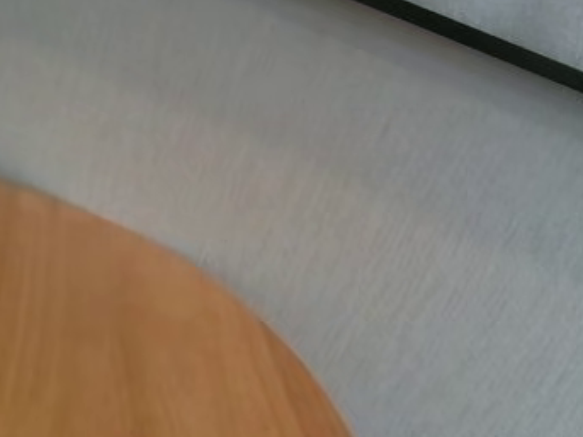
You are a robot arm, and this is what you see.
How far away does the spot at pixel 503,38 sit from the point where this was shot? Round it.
46 centimetres.
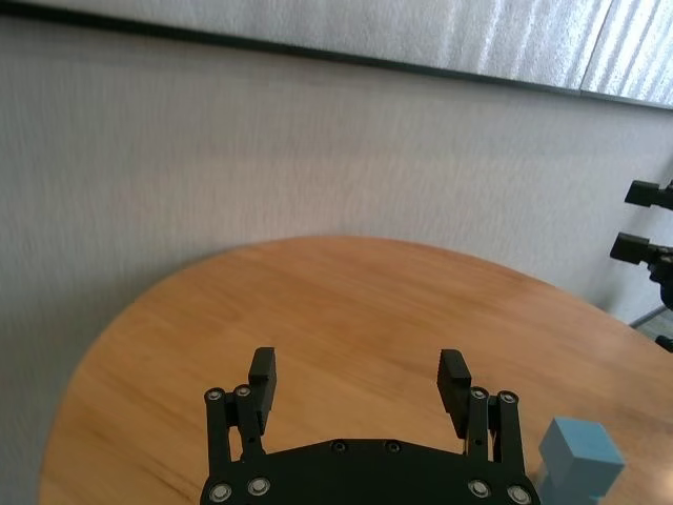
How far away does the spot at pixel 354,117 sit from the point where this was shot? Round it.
59 centimetres.
